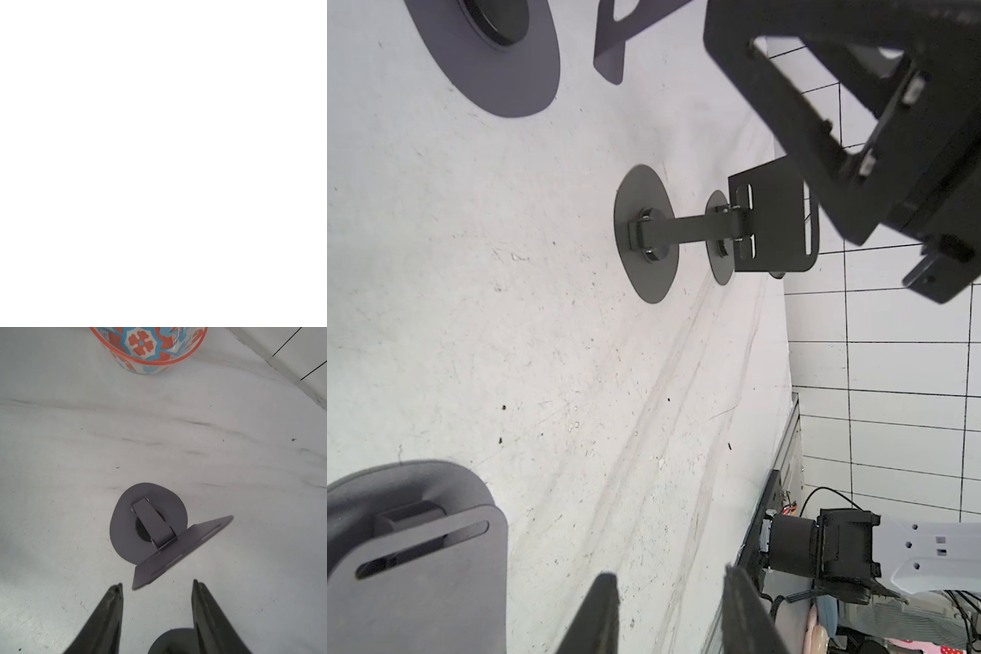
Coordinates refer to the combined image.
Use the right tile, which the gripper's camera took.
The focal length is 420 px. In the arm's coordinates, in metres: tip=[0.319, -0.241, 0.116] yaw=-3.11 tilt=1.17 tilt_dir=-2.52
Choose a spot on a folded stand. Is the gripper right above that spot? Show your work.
Folded stand: pixel (396, 588)
Where the gripper would land: (423, 529)
Gap right in the picture ≈ -0.008 m
Gap up in the picture ≈ -0.013 m
Picture right, in the arm's axes = (cos(yaw), sin(yaw)) = (cos(-3.11), sin(-3.11)) = (-1.000, -0.032)
Picture up, in the arm's axes = (-sin(yaw), cos(yaw)) = (0.032, -1.000)
Move = gap right × picture right + gap up × picture up = -0.008 × (-1.000, -0.032) + (-0.013) × (0.032, -1.000) = (0.008, 0.013) m
Goal = tip + move = (0.319, -0.241) + (0.008, 0.013) = (0.327, -0.228) m
Distance to move = √(0.008² + 0.013²) = 0.015 m
Lined up (within 0.02 m)? 0.015 < 0.02, so yes
